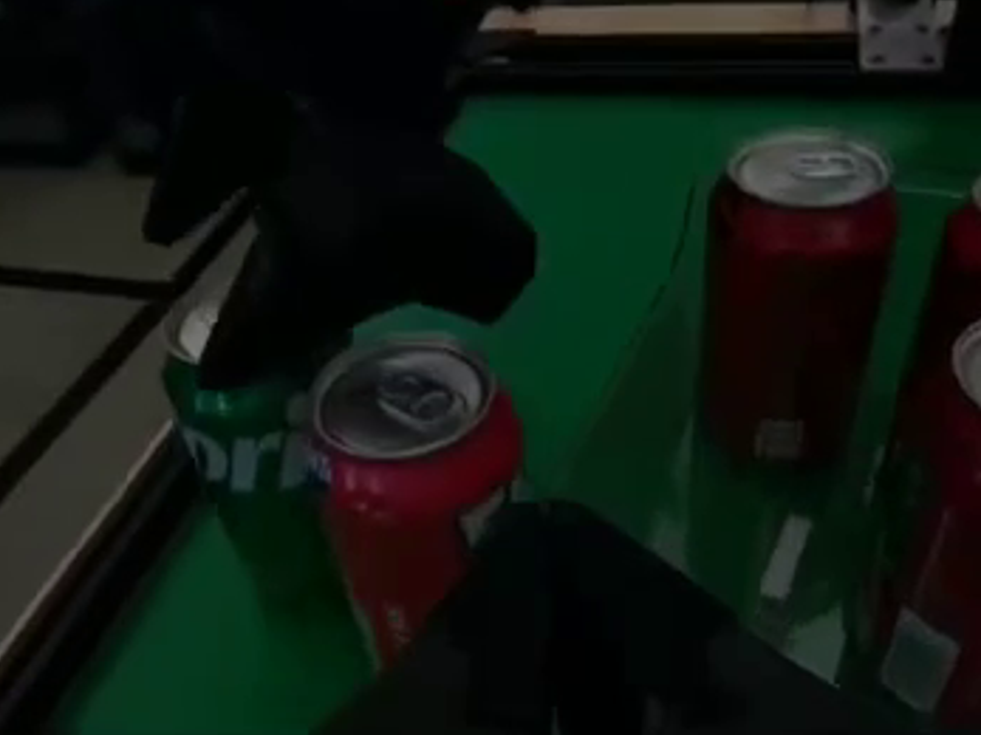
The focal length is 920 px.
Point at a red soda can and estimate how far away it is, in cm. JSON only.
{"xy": [400, 481], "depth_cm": 25.2}
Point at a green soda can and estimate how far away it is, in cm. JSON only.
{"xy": [219, 448], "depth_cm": 29.8}
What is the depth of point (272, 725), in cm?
32.8
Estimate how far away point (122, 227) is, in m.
2.459
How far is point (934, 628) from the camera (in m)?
0.257
